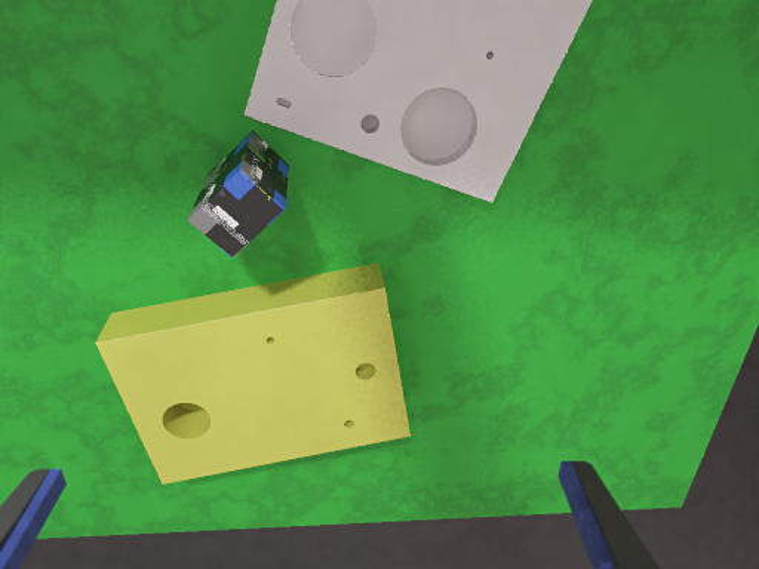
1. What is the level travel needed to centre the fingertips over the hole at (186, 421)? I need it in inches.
about 9 in
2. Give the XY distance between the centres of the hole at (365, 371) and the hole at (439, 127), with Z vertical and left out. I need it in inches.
about 7 in
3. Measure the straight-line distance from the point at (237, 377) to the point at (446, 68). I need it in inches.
about 10 in
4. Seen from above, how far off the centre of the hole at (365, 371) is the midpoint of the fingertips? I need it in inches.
about 7 in
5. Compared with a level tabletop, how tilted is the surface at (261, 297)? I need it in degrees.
about 90°
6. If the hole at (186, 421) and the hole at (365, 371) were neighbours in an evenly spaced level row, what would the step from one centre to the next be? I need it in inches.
about 5 in
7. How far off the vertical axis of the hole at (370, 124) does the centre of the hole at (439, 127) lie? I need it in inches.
about 2 in
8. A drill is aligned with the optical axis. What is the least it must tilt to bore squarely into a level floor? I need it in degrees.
about 29°
